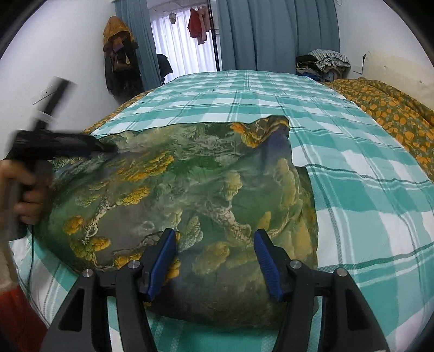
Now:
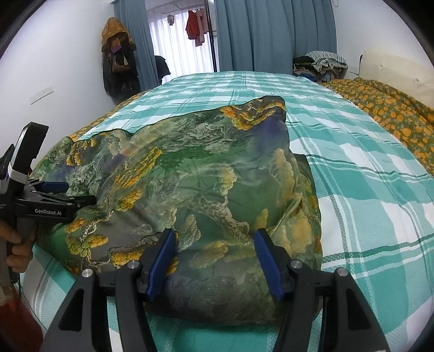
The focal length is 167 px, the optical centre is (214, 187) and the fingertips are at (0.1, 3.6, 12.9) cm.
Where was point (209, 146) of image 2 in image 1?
[219, 157]
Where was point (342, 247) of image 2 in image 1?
[337, 259]
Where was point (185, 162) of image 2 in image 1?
[195, 170]
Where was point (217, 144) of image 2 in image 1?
[227, 157]
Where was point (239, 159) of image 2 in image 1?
[245, 167]
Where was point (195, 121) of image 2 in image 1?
[205, 130]
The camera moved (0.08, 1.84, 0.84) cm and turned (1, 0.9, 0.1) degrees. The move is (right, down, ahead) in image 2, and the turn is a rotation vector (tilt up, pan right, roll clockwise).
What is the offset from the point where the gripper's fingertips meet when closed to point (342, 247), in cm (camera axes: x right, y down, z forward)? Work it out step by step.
Same point in image 1: (337, 259)
Lens distortion: too large to triangulate
Depth ≈ 11.6 cm
Right of the camera ≈ 12.4 cm
Down from the camera ≈ 5.8 cm
Offset = (right, down, depth) - fingertips = (12.4, 5.8, 11.6) - (0.1, 3.6, 12.9) = (12.3, 2.2, -1.3) cm
Is that point where the fingertips would close? no
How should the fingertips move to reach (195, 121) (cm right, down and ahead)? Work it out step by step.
Same point in image 1: (205, 130)
Lens distortion: too large to triangulate
Depth ≈ 22.4 cm
Right of the camera ≈ -2.6 cm
Down from the camera ≈ -9.3 cm
Offset = (right, down, depth) - fingertips = (-2.6, -9.3, 22.4) - (0.1, 3.6, 12.9) = (-2.7, -12.9, 9.5) cm
Is that point where the fingertips would close? no
